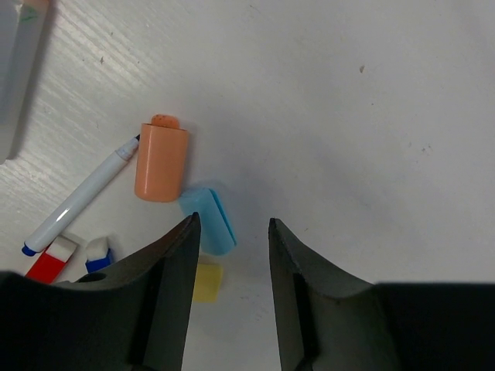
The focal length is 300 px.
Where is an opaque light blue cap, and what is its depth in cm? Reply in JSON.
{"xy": [219, 239], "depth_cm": 17.2}
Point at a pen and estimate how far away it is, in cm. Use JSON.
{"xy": [80, 199], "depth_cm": 16.0}
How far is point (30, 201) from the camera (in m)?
0.156
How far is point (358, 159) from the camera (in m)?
0.207
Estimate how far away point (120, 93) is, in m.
0.155
